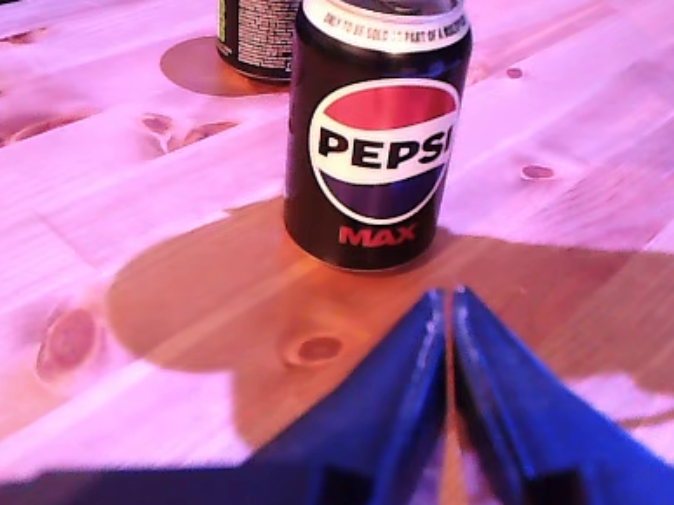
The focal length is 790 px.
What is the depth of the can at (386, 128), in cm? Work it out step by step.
Actual size: about 5.9 cm
Opposite edges: (290, 113), (451, 139)
Apparent size = sqrt((451 - 290)^2 + (139 - 113)^2) = 163 px
Distance = focal length * actual size / apparent size = 790 * 5.9 / 163 = 28.6 cm
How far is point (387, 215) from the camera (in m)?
0.29
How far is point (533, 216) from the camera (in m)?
0.37
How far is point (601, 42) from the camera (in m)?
0.54
